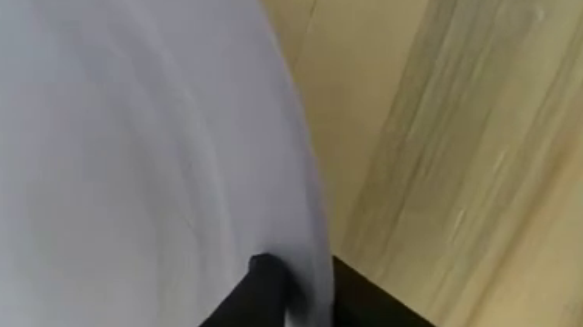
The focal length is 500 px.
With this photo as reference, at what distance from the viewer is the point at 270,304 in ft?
0.259

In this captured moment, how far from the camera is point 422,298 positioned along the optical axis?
0.364ft

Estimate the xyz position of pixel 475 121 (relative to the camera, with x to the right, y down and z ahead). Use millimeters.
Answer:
(35, -8, 98)

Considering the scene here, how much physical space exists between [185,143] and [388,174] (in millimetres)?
42

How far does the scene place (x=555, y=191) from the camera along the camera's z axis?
102 millimetres

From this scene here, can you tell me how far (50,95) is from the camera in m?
0.102

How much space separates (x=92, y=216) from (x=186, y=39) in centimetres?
4.6

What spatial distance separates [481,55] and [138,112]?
0.067 metres

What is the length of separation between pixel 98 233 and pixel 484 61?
3.49 inches

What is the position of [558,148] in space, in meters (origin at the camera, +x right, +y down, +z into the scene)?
(0.051, -0.003, 0.100)

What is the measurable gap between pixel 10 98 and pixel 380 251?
0.085 m

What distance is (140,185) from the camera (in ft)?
0.355

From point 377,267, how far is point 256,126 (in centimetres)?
4.0

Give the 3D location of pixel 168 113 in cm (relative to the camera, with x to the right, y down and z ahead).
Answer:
(-2.5, -1.0, 10.2)

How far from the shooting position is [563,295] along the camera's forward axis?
0.110 m

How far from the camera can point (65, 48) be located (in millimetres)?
98

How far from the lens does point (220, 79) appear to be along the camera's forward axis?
0.322ft

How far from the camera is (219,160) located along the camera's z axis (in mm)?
104
